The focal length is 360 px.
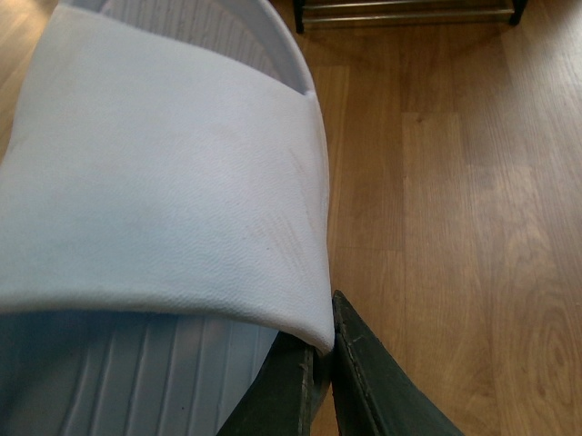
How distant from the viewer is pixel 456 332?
472 mm

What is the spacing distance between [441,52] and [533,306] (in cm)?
54.5

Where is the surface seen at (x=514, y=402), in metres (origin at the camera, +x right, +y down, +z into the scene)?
(0.264, 0.214, 0.425)

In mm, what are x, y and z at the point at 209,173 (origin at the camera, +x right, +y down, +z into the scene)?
(-16, -9, 70)

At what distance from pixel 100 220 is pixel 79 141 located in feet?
0.067

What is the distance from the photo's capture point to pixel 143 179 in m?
0.066

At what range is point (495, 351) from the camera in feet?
1.492

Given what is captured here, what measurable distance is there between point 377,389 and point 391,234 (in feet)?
1.677

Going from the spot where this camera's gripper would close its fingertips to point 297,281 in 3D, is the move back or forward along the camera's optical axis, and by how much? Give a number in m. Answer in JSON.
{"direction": "back", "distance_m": 0.028}

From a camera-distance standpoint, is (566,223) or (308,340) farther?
(566,223)

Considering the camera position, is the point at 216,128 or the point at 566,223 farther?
the point at 566,223

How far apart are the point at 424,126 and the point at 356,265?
0.301 m

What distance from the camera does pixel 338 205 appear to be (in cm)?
59.3

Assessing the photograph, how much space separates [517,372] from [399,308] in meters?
0.156

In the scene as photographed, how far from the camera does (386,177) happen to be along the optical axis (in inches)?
23.95

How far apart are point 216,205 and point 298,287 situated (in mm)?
23

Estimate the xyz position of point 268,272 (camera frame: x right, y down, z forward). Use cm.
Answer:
(-0.4, 0.9, 6.8)

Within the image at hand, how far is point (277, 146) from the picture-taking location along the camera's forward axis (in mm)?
86

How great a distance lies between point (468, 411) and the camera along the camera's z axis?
0.427 meters

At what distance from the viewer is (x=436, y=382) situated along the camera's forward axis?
446 millimetres

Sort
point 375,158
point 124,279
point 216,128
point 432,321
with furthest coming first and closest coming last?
point 375,158 > point 432,321 > point 216,128 > point 124,279

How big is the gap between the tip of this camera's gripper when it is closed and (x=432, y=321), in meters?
0.439

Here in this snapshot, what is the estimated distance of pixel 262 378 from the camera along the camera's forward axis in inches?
2.50

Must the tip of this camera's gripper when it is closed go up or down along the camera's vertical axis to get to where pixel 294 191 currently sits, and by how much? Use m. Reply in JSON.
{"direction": "up", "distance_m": 0.030}

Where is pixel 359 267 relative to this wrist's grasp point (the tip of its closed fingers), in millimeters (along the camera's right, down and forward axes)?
(93, 44, 435)

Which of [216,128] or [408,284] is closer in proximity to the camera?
[216,128]

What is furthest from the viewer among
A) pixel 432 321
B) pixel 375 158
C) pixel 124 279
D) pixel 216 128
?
pixel 375 158
